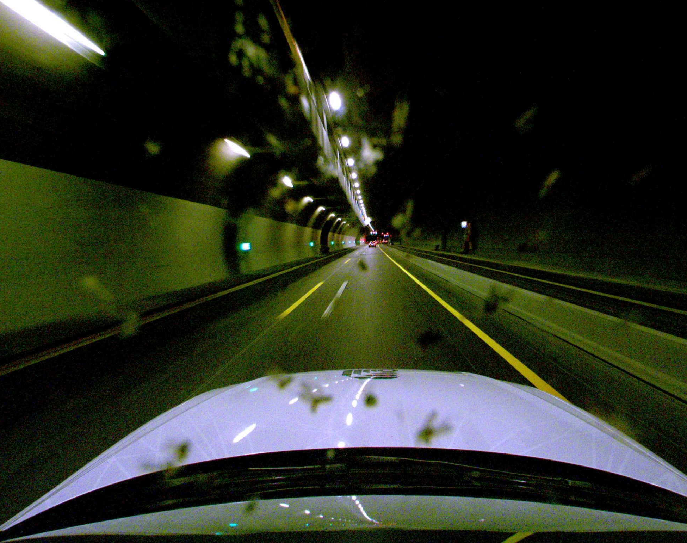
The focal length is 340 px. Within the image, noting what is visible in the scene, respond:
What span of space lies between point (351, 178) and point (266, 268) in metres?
13.8

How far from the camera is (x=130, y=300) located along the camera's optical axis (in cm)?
943

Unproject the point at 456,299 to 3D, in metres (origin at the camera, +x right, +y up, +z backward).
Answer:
(2.87, -0.69, -8.57)

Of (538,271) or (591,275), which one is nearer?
(591,275)

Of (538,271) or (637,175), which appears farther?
(538,271)

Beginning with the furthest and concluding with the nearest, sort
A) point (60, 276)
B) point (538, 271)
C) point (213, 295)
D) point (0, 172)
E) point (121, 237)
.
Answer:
point (538, 271) > point (213, 295) > point (121, 237) > point (60, 276) > point (0, 172)

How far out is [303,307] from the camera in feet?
26.6

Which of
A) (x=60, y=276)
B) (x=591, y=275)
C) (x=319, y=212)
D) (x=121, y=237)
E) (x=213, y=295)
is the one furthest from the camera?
(x=319, y=212)

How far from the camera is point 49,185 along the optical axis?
708cm

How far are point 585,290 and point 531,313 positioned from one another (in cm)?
510

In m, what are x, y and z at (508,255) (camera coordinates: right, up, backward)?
(12.06, 1.14, -24.02)

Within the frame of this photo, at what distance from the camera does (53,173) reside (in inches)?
278

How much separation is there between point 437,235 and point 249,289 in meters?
44.6

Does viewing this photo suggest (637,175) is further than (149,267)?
Yes

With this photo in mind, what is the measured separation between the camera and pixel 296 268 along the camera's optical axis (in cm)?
2062

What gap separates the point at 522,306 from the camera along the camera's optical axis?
6367 millimetres

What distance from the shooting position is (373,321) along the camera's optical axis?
21.7ft

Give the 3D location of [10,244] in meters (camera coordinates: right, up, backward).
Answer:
(-6.00, 0.50, -6.60)

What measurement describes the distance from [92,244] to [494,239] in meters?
26.6

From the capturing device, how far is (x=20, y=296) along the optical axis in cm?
670

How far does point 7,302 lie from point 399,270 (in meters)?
14.0

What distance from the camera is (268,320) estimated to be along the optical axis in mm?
6841

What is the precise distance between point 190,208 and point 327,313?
7804 mm
